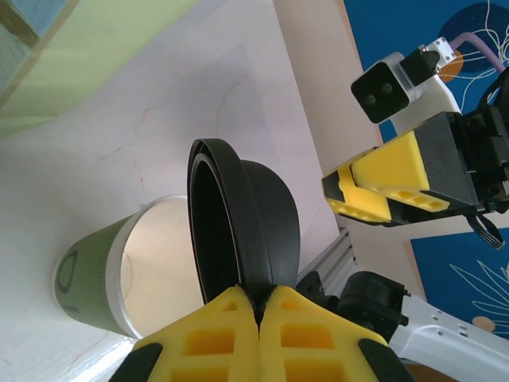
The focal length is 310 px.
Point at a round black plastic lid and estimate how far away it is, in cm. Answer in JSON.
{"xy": [254, 223], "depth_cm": 8.9}
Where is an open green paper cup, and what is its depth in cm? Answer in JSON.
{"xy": [83, 274], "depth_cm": 17.7}
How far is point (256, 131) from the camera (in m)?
0.487
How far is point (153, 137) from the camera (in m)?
0.321
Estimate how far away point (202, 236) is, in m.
0.167
